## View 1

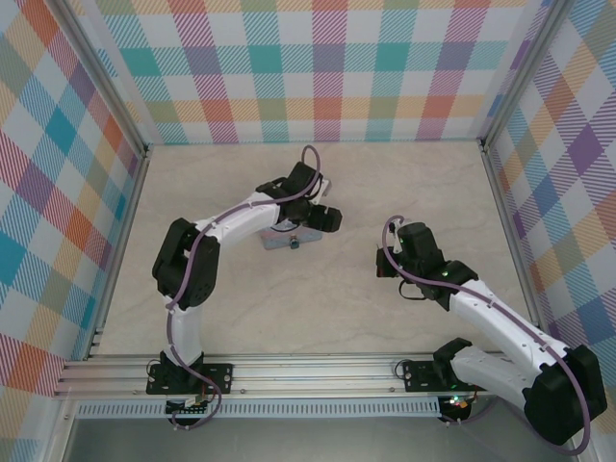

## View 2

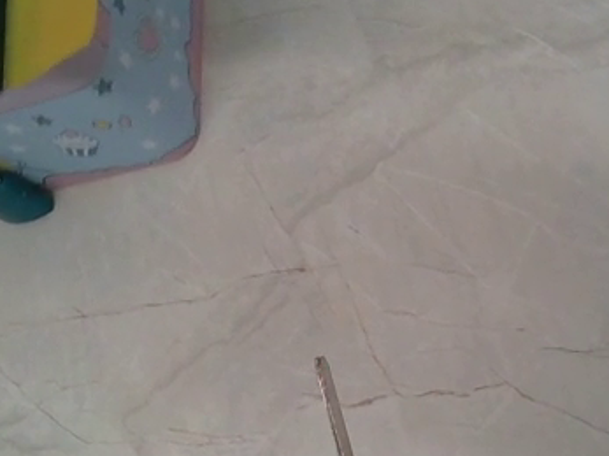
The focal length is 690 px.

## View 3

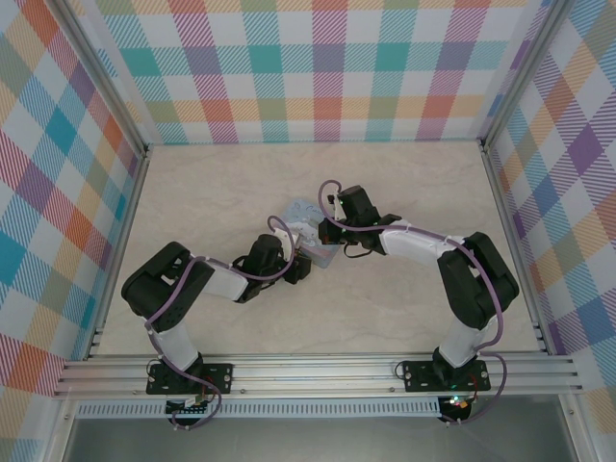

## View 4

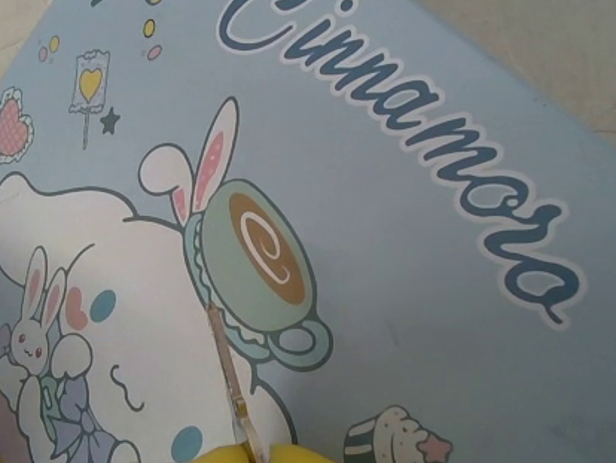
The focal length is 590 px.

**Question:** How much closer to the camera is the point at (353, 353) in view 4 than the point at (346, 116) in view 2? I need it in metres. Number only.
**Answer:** 0.172

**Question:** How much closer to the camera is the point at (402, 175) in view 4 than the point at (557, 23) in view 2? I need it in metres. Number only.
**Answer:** 0.149

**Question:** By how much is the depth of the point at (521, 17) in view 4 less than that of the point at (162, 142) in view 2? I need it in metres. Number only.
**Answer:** 0.113

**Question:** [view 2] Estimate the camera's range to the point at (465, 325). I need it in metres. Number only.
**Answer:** 0.217

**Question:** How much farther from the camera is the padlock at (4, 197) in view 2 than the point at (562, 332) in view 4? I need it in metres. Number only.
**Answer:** 0.213

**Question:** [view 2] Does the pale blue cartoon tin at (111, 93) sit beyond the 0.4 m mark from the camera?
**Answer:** no

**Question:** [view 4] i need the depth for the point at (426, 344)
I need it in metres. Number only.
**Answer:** 0.086

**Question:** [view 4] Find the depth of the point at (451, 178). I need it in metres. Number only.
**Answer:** 0.089

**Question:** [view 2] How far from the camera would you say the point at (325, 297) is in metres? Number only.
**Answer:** 0.241

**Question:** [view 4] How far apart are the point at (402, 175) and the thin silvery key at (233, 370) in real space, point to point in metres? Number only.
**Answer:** 0.043

